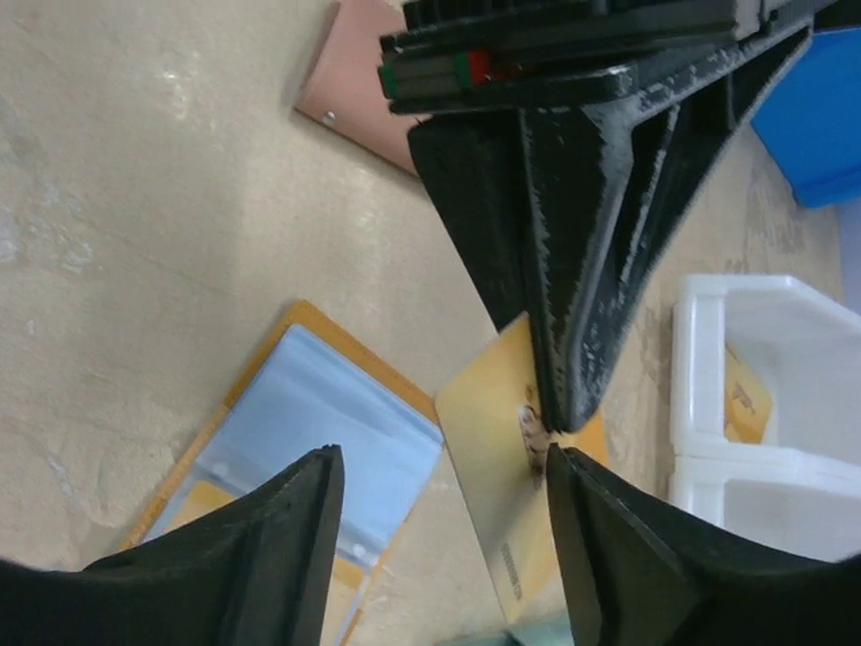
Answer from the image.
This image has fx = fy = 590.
Is it true that advancing the gripper 27 cm would make its fingertips undershoot the brown wallet at (341, 101)? (Y/N)
Answer: N
Judging by the picture, is the brown wallet at (341, 101) right of the gripper or left of it?
Answer: left
Going by the image alone, is the brown wallet at (341, 101) on the right or the left of the thin credit card at (487, 404)?
Answer: left
When the thin credit card at (487, 404) is moved to the brown wallet at (341, 101), is the motion up or down in the image?
Answer: up
Is the brown wallet at (341, 101) farther from the camera than the thin credit card at (487, 404)? Answer farther if so, closer if not.
Answer: farther
